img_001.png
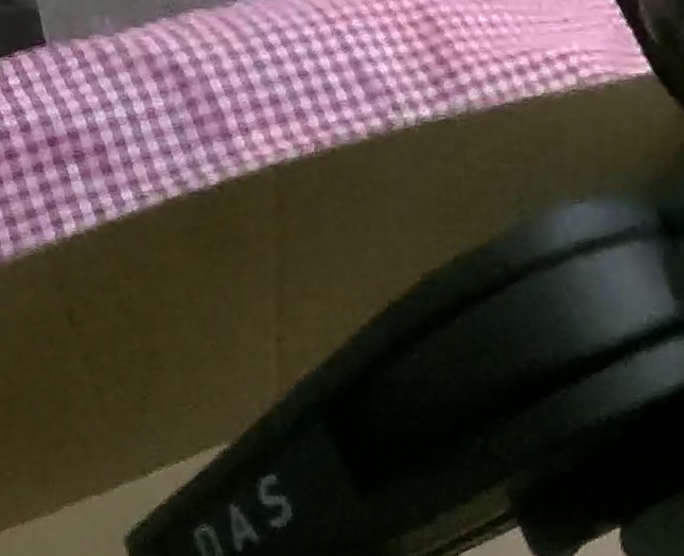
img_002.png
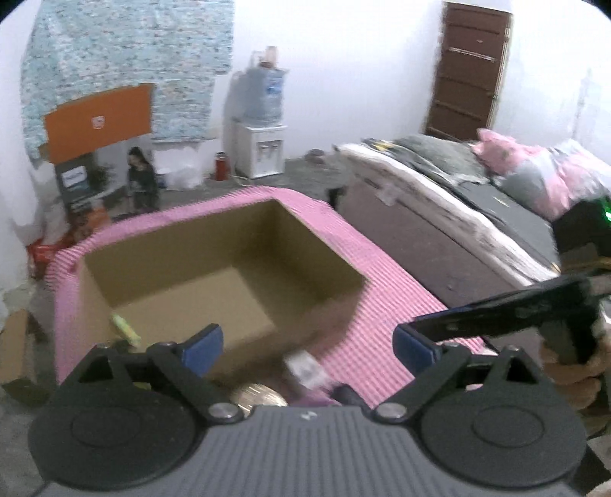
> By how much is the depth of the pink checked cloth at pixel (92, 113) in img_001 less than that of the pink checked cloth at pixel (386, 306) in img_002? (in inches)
3.8 inches
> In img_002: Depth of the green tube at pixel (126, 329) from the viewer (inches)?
12.9 inches
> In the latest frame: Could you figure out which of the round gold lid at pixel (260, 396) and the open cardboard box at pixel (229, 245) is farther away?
The open cardboard box
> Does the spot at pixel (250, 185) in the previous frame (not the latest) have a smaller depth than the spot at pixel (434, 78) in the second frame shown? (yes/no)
Yes
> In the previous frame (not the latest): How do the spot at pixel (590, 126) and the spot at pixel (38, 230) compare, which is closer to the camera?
The spot at pixel (590, 126)
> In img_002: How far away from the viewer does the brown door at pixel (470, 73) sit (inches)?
82.4 inches
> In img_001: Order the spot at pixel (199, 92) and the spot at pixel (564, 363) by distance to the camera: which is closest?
The spot at pixel (564, 363)
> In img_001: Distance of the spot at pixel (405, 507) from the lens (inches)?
3.2 inches
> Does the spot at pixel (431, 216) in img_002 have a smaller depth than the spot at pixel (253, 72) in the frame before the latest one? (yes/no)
No
